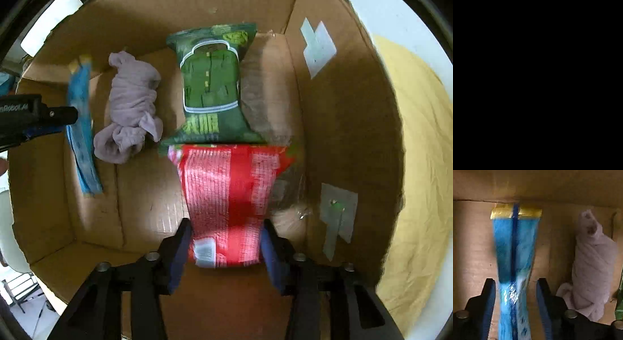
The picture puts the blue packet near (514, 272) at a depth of 14.1 cm.
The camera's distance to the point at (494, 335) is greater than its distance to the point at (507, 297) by 2.4 cm.
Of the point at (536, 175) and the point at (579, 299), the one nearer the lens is the point at (536, 175).
